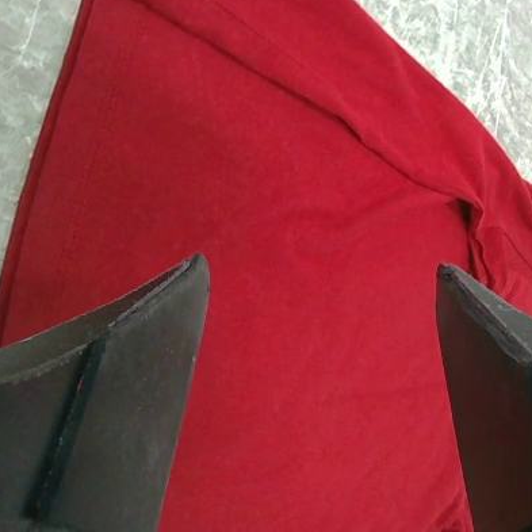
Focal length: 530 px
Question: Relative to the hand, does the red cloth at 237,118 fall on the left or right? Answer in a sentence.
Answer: The lateral correction needed for the red cloth at 237,118 is to the left.

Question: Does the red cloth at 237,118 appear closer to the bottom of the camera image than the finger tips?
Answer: No.

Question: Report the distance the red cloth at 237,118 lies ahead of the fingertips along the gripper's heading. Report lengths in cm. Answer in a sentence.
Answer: The along-axis distance from the fingertips to the red cloth at 237,118 works out to 14.6 centimeters.

